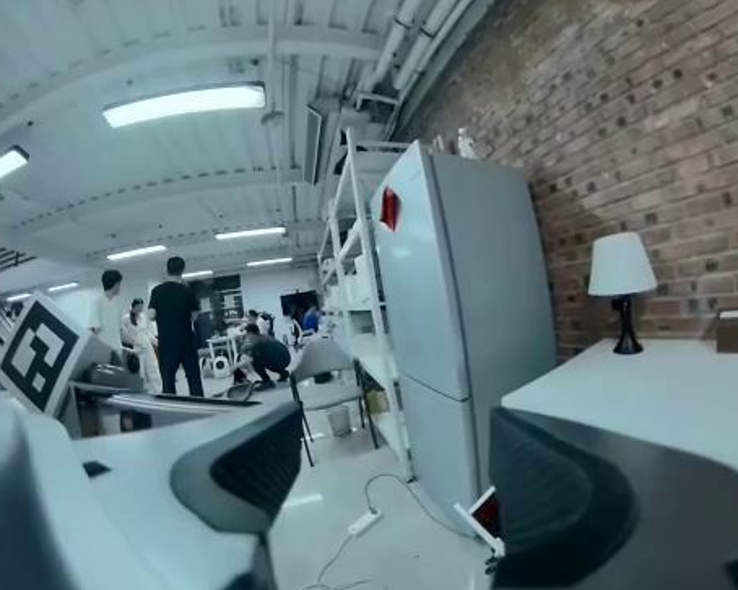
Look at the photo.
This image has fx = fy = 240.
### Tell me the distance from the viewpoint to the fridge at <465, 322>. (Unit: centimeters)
~70.2 cm.

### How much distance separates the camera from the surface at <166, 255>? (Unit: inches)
~156.9 in.

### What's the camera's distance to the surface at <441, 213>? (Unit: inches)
~27.7 in.

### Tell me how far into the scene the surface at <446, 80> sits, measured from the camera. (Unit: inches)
~51.1 in.

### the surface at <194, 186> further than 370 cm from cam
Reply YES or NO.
NO.

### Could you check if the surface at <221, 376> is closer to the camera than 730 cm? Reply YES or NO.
YES.

